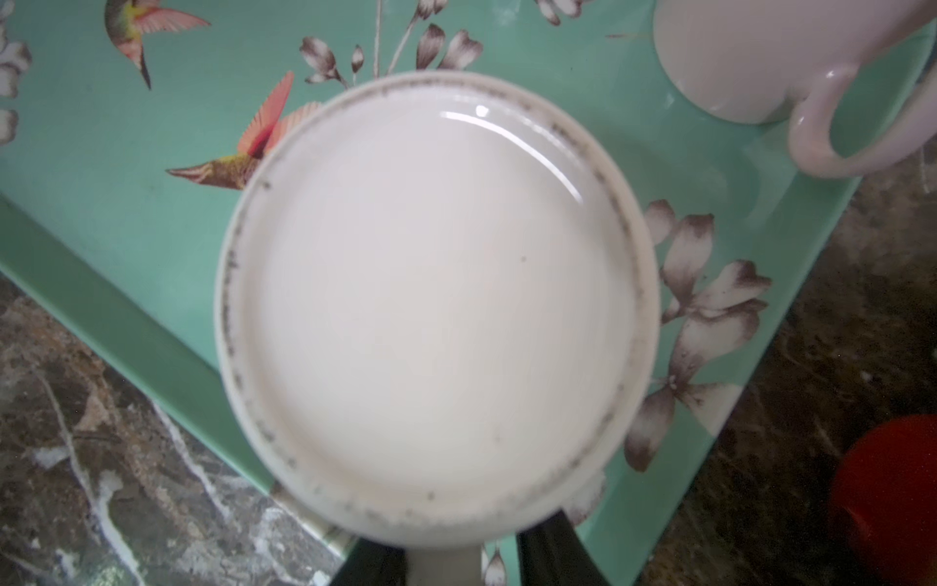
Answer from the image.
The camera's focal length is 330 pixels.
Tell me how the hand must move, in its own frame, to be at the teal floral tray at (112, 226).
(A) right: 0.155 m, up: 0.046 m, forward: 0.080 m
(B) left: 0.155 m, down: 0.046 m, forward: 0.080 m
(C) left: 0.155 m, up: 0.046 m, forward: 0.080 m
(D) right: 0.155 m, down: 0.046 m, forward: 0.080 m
C
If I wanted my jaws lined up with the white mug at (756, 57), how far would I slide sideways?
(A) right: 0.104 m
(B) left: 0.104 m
A
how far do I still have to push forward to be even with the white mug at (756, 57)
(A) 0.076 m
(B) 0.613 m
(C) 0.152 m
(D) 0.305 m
A
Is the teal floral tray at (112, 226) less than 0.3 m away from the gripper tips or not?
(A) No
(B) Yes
B
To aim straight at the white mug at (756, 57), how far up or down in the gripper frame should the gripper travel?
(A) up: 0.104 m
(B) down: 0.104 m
A
